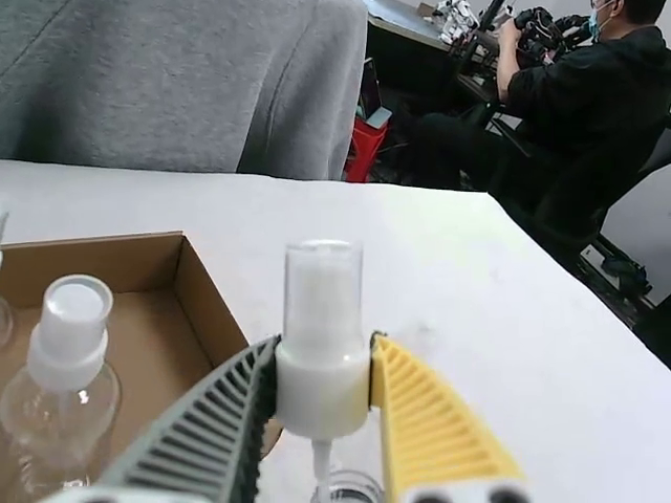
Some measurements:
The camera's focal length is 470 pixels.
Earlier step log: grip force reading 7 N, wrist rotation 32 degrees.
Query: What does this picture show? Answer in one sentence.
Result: It shows a gripper holding a white bottle top over a white table, with an open brown box at the left and a seated person in the background.
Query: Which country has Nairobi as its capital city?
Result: Nairobi is the capital of Kenya.
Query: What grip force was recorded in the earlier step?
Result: The recorded grip force was 7 N.
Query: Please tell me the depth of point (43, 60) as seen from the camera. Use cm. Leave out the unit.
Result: 39.0
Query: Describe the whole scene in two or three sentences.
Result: A gripper with one dark jaw and one yellow jaw holds a white pump or cap with a clear cover above a white table. To the left is an open brown box with a clear, white-topped bottle, and a grey fabric surface is behind the table. In the background, a person in dark clothing and a face mask sits holding some equipment.
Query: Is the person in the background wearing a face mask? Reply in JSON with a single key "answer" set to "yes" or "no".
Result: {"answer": "yes"}
